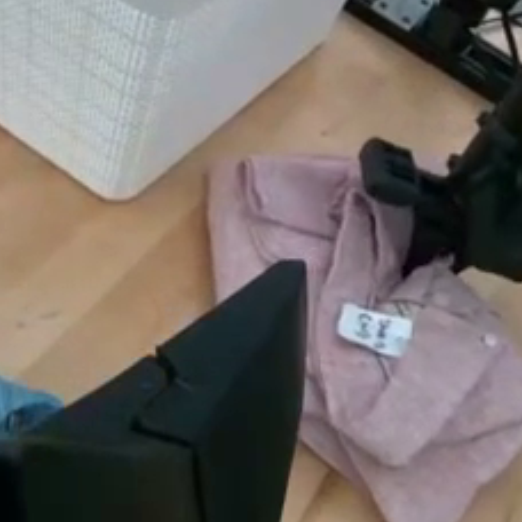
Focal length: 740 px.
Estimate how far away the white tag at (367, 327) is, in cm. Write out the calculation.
Real span ~ 4.8 cm
Opposite edges: (340, 320), (408, 339)
Span in pixels = sqrt((408 - 340)**2 + (339 - 320)**2) = 71 px
Depth = focal length * real span / span in pixels = 740 * 4.8 / 71 = 50.0 cm
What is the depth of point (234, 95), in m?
0.61
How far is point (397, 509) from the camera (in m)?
0.45
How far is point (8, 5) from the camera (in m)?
0.46
